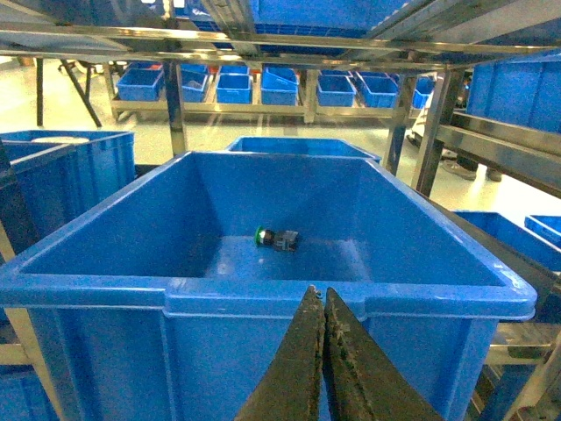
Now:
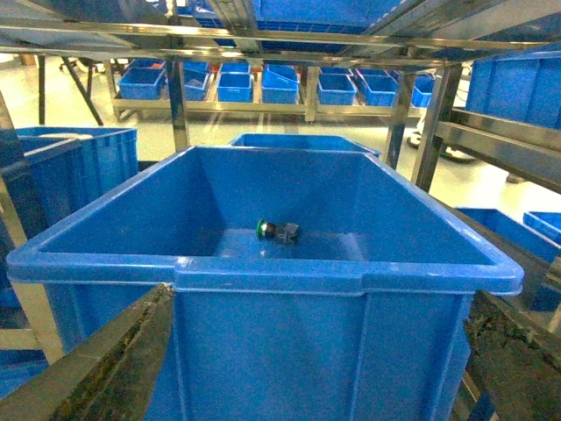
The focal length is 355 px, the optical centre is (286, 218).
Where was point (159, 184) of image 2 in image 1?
[154, 193]
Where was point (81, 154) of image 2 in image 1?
[75, 159]
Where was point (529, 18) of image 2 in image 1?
[534, 22]
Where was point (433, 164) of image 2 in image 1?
[434, 168]
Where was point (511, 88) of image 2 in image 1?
[513, 91]
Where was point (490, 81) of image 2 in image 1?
[491, 84]
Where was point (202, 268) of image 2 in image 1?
[196, 292]
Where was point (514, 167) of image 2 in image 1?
[515, 171]
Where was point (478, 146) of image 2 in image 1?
[479, 151]
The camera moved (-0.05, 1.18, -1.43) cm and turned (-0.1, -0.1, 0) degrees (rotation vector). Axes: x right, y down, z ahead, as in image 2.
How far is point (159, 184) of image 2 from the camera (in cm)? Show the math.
Match in image 1: (154, 193)
Lens distortion: small
Corrected for the turn = (154, 193) rotated by (0.1, 0.1, 0) degrees = (155, 192)
Parallax in y = 192 - 184 = 8 px, too small to triangulate
Estimated depth ≈ 47.9 cm
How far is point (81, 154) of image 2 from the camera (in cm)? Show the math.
Match in image 1: (75, 159)
Lens distortion: small
Corrected for the turn = (75, 159) rotated by (0.1, 0.1, 0) degrees = (76, 158)
Parallax in x = 76 - 81 = -5 px, too small to triangulate
Estimated depth ≈ 70.2 cm
